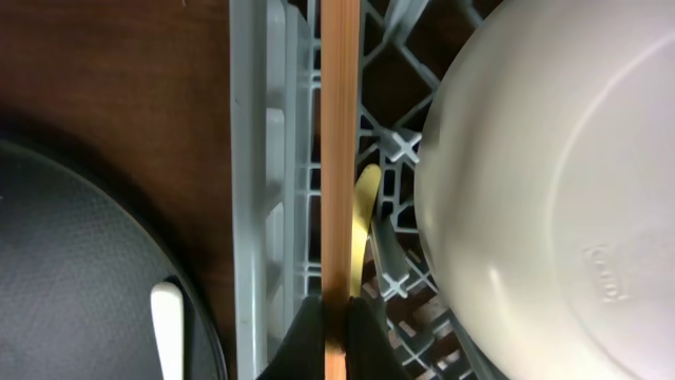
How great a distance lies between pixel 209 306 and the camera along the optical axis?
0.794 ft

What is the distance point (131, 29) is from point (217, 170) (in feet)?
0.333

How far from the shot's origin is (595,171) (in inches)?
3.98

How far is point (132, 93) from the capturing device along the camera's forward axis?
0.717 feet

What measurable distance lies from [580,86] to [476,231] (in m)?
0.054

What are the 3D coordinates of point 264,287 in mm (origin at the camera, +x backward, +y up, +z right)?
(-132, -38, -27)

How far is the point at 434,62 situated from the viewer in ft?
0.648

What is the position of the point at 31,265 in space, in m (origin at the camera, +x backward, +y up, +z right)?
(-0.244, -0.055, -0.218)

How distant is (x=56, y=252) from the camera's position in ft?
0.789

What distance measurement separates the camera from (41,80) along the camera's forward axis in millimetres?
220

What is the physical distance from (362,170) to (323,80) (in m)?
0.120

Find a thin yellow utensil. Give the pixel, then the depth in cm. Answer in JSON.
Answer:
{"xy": [365, 206], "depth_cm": 18.9}

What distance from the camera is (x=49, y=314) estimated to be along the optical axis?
0.251 meters

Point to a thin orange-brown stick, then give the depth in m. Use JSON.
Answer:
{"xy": [340, 127], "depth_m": 0.082}

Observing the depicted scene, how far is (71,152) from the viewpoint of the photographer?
22.6 centimetres

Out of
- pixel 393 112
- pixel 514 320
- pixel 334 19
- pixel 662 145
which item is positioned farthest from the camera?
pixel 393 112

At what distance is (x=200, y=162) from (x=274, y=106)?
0.341 feet

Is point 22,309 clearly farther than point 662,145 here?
Yes

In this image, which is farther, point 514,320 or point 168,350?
point 168,350
